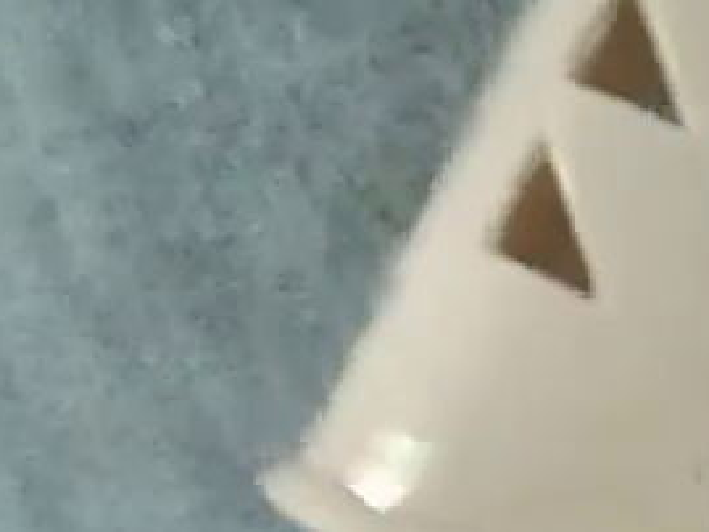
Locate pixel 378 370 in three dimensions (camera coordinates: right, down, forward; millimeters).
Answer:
(2, 9, 108)

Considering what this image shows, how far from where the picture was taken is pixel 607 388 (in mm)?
100

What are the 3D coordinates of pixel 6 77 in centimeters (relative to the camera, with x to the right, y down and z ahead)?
(-5.4, -2.9, 19.2)

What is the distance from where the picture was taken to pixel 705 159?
10.3 centimetres

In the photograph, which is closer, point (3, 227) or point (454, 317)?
point (454, 317)

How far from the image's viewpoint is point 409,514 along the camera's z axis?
0.327 ft

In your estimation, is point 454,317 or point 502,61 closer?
point 454,317

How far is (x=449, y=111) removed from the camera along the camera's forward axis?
177mm

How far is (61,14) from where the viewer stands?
19.1cm

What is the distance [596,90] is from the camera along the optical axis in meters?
0.11

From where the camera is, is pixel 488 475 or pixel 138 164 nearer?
pixel 488 475

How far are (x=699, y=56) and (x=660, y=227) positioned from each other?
16mm

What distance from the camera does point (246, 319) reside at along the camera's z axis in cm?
18.0

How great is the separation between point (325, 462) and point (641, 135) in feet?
0.13

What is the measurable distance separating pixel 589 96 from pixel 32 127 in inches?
4.30

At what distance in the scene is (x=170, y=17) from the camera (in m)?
0.19

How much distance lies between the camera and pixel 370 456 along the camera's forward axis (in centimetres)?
10.4

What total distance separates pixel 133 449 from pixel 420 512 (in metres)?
0.09

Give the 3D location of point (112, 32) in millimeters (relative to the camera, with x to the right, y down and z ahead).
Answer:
(-37, -35, 189)
